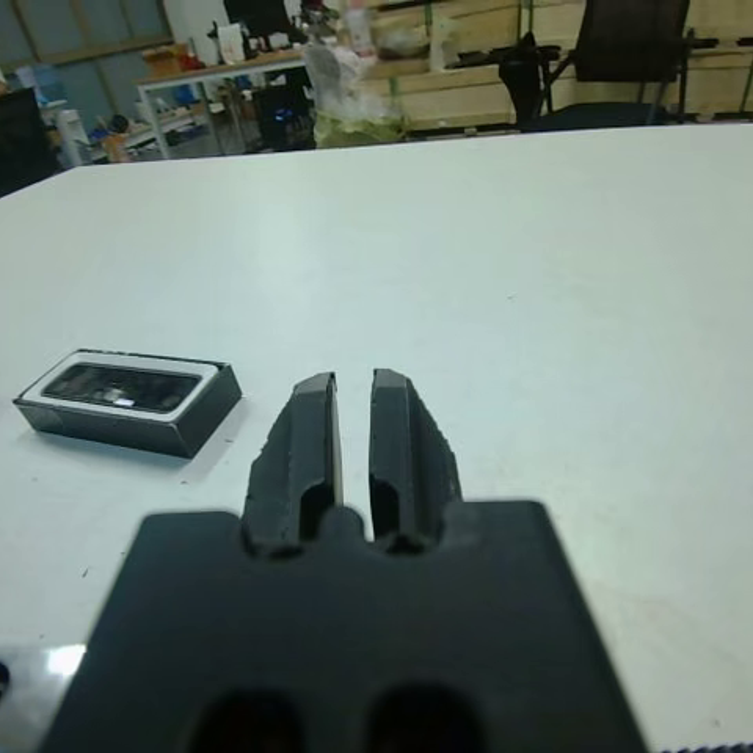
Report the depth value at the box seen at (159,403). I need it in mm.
220 millimeters
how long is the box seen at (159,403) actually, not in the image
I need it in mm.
110 millimeters
